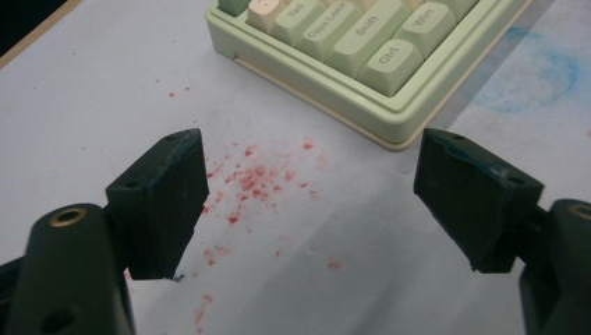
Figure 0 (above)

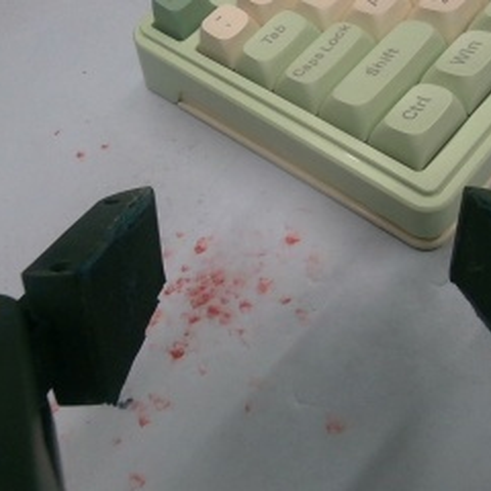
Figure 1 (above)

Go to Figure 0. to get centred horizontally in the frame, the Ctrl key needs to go left.
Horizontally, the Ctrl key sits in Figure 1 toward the right.
